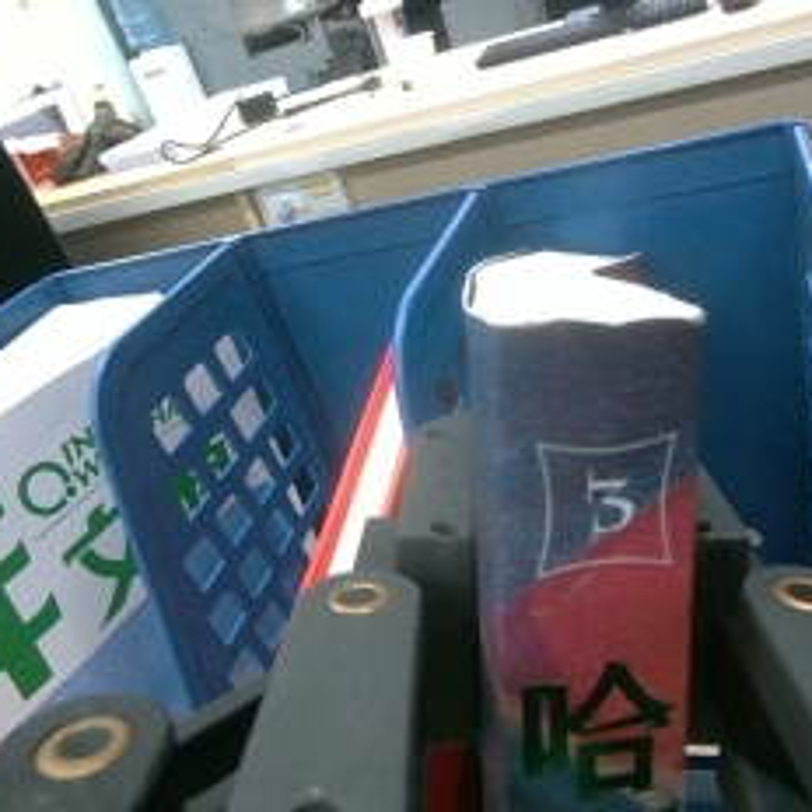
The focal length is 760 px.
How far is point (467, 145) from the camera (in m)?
1.364
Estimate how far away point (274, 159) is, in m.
1.446
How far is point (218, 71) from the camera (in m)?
3.859
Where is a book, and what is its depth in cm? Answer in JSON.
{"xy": [582, 341], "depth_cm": 6.3}
